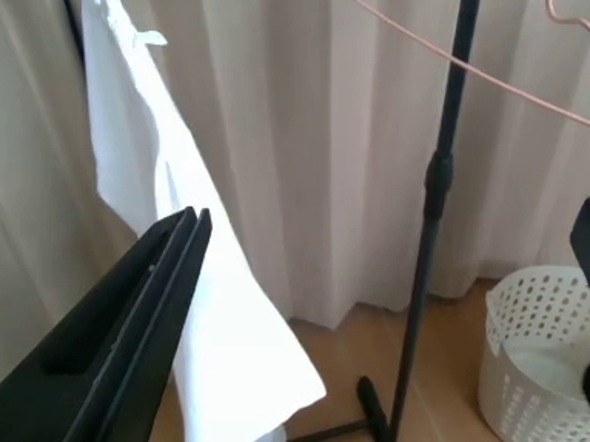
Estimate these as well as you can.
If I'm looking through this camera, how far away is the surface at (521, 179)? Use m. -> approximately 1.237 m
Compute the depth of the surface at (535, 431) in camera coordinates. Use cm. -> approximately 103.6 cm
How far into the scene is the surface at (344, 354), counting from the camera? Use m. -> approximately 1.390 m
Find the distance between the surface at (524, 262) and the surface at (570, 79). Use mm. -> approximately 622 mm
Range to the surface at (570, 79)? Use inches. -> approximately 41.6 in
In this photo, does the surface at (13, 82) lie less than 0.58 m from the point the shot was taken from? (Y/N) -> N
